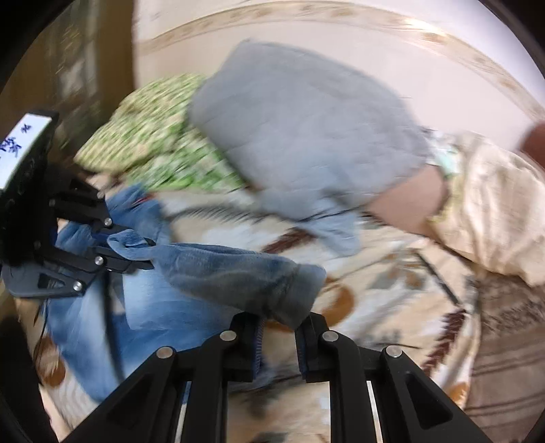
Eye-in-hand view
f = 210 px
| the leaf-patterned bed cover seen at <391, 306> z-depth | 28.0cm |
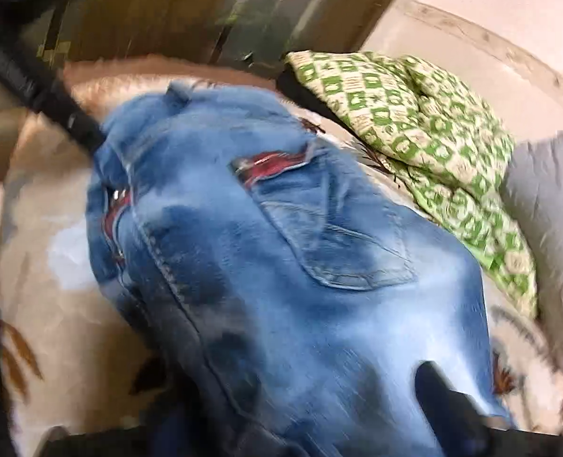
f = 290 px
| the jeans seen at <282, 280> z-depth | 12.5cm |
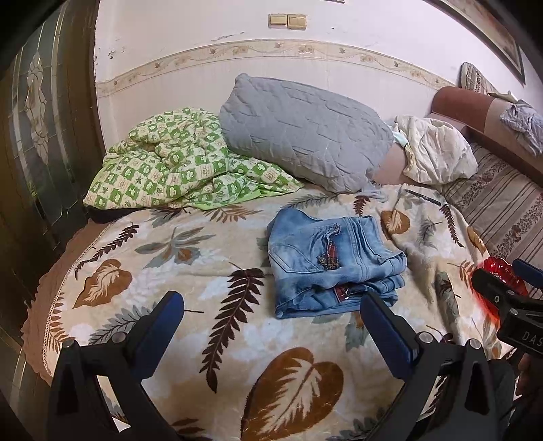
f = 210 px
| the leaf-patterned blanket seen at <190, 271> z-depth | 35.8cm |
